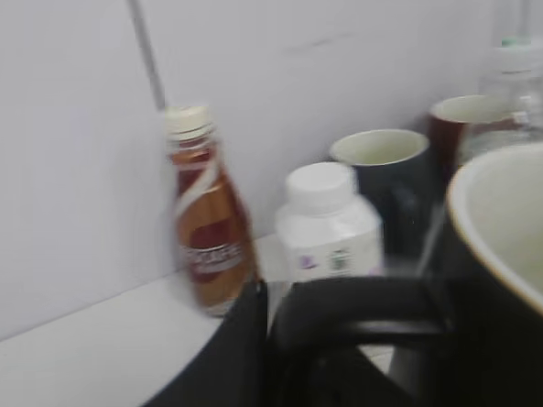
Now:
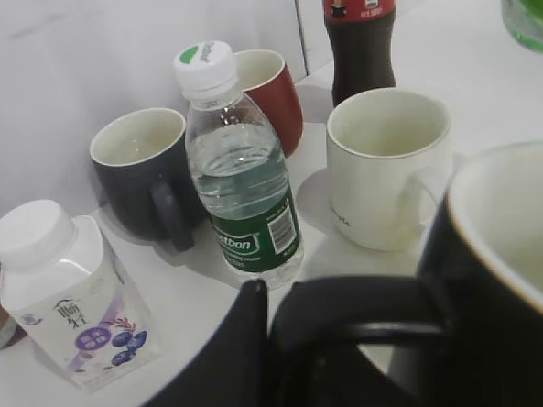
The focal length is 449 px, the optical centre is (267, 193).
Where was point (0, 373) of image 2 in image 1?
hidden
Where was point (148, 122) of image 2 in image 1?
[380, 140]
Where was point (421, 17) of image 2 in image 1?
out of view
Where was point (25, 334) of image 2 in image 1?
hidden
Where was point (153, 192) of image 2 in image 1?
[395, 193]
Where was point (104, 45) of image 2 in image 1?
[351, 72]
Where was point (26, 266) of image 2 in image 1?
[316, 210]
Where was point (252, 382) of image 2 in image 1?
on the gripper
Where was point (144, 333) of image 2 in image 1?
hidden
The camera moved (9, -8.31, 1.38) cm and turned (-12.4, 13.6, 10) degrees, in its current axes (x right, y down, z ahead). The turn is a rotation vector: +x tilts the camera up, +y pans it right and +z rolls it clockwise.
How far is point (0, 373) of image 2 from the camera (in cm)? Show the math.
Match in image 1: hidden, so can't triangulate
Depth by eye ≈ 31.9 cm
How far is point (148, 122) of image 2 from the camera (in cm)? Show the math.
Match in image 1: (380, 140)
Lens distortion: small
With the camera's turn undone = (380, 140) rotated by (12.4, -13.6, -10) degrees = (255, 30)
Disparity in x = 255 - 148 = 107 px
Pixels from centre = 255 - 267 = -12 px
Depth = (focal length × move right - pixels from centre × move ahead) / disparity = (449 × 9 - (-12) × 1.38) / 107 = (4041 - (-16.56)) / 107 = 4057.56 / 107 = 37.9 cm
